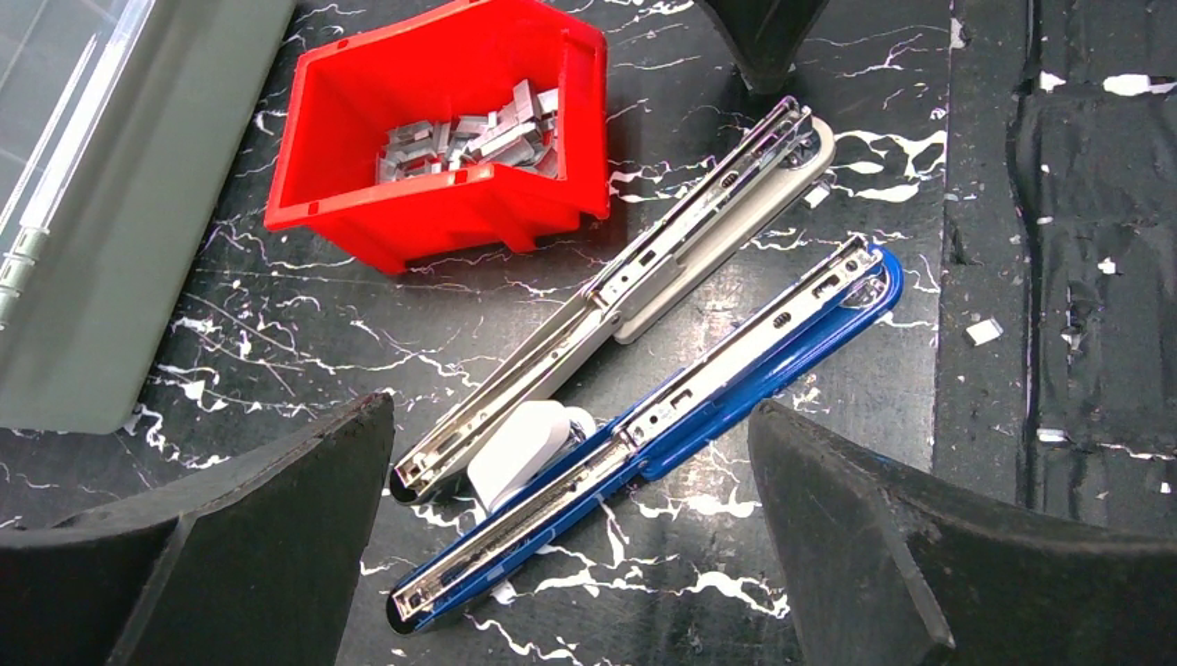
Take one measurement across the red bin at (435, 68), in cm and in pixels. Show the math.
Real size ≈ 18.4 cm
Edge pixels: (282, 139), (604, 133)
Size in the image = √((604 − 282)² + (139 − 133)²) = 322 px
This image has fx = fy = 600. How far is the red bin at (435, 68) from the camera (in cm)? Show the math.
Distance from the camera = focal length × real size / size in the image = 600 × 18.4 / 322 = 34.3 cm
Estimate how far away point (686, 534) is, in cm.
27.3
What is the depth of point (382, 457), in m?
0.144
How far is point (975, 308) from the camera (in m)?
0.266
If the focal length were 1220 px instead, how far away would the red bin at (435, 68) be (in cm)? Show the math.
Distance from the camera = focal length × real size / size in the image = 1220 × 18.4 / 322 = 69.7 cm
